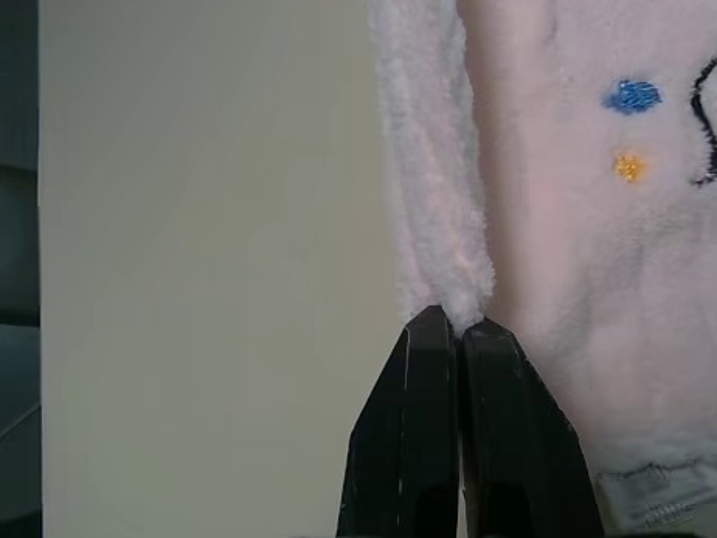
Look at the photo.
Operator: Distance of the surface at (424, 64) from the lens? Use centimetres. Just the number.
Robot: 12
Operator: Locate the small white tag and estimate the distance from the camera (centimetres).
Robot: (660, 486), 13 centimetres
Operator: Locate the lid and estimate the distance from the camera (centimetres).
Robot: Not found
